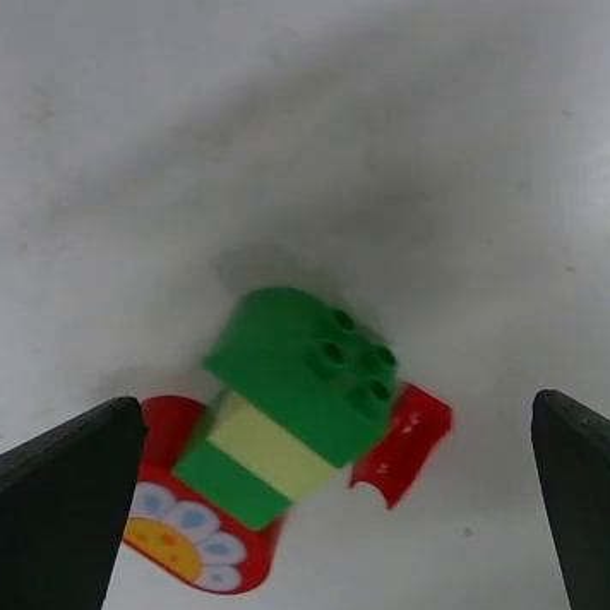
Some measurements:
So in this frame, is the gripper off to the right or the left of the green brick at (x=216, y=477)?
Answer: Right.
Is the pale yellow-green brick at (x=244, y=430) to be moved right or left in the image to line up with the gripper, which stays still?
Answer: Right.
